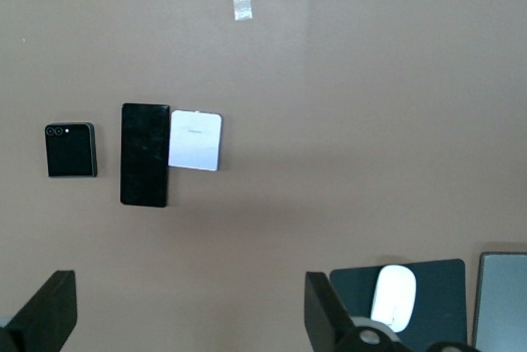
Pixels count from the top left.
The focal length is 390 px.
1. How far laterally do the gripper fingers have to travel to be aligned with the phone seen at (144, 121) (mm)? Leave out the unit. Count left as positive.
+96
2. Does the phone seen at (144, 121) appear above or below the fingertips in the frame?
above
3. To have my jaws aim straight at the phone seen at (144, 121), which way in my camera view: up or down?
up
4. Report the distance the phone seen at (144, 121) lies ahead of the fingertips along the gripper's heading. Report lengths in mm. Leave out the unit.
419
